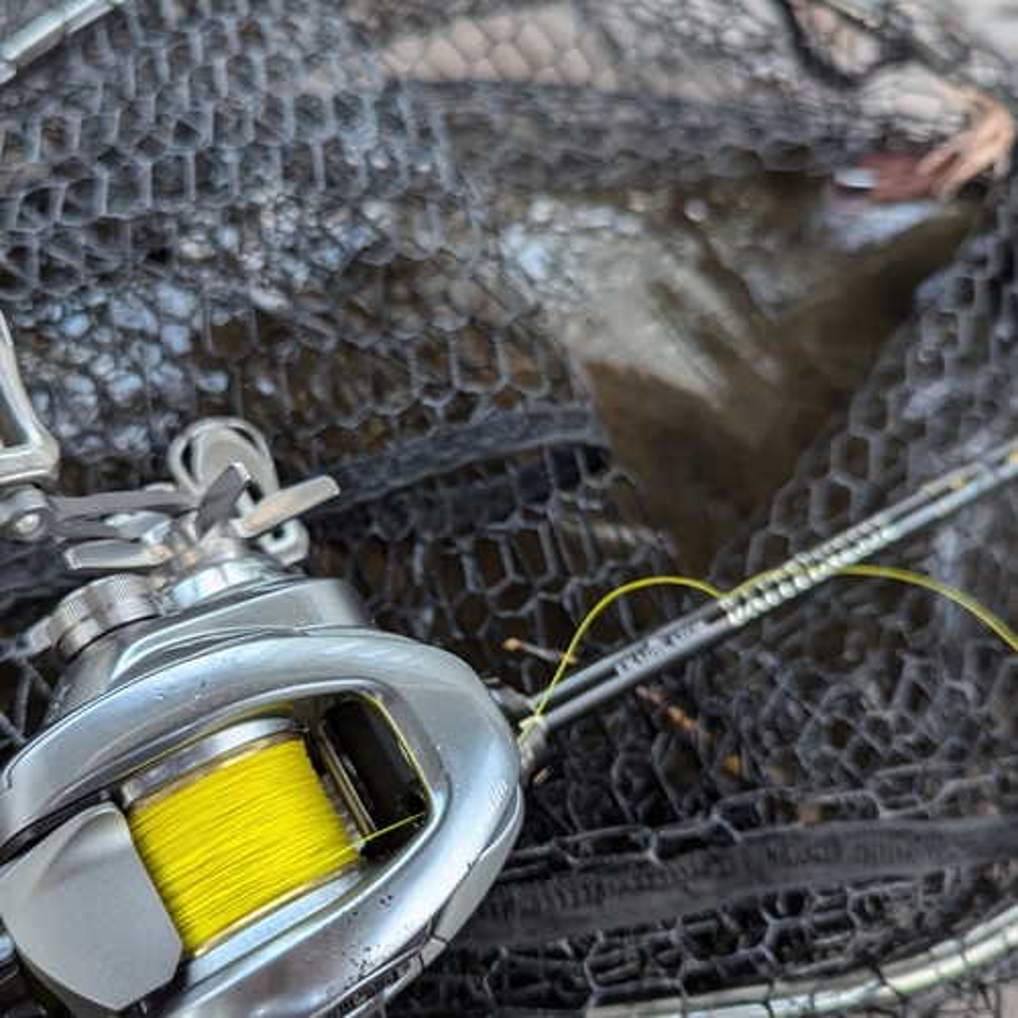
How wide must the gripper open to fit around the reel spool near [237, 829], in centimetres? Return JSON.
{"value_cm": 2.4}

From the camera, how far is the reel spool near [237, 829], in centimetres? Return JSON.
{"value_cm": 20.6}

